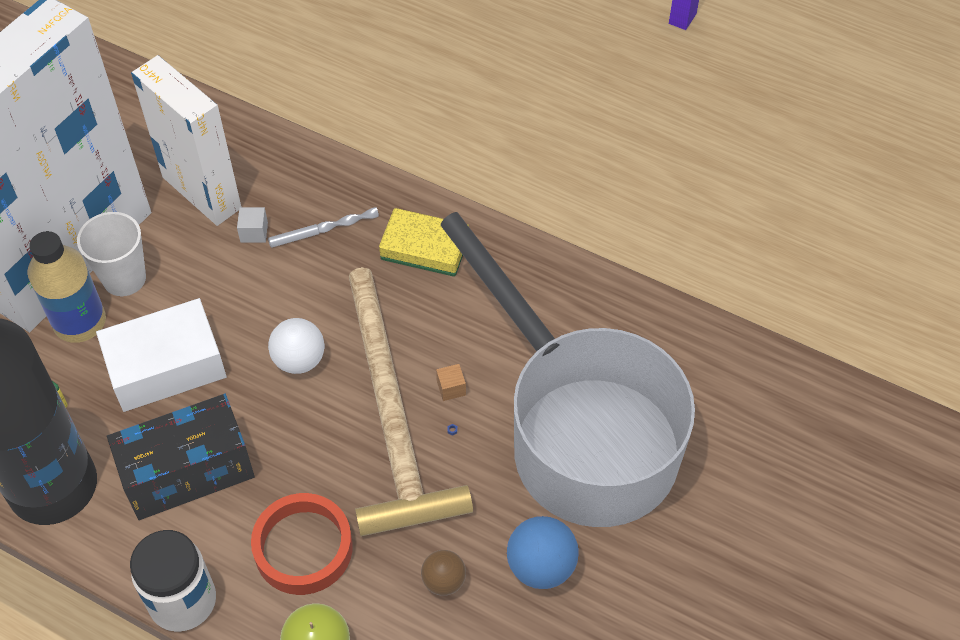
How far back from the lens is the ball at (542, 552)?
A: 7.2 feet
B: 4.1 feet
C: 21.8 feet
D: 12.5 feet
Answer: B
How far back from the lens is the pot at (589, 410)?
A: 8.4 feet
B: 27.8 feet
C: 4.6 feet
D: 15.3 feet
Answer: C
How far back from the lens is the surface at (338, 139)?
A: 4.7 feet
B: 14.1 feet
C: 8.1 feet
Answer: C
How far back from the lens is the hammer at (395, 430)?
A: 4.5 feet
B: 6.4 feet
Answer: A
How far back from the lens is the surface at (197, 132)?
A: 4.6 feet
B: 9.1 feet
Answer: A
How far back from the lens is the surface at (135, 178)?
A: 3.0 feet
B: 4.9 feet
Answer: B
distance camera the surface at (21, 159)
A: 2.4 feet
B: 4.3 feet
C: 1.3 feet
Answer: B
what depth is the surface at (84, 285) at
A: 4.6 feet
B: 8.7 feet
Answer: A
